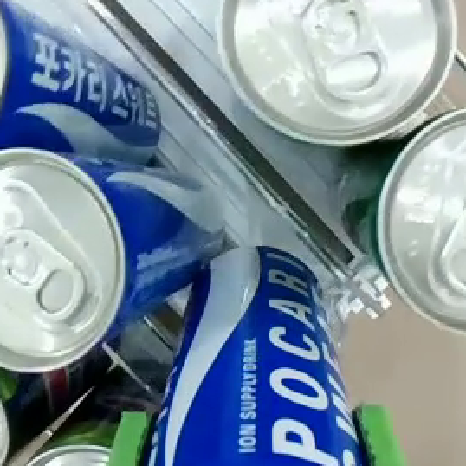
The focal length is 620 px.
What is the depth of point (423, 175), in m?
0.13
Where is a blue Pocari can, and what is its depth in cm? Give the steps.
Pixel: (56, 248)
Endpoints: (10, 149), (125, 326)
Size in pixels = √((125 - 10)² + (326 - 149)²) = 211 px
True size ≈ 4.8 cm
Distance from the camera = focal length · true size / size in pixels = 620 · 4.8 / 211 = 14.1 cm
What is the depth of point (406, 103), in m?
0.13
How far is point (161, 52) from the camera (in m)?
0.26
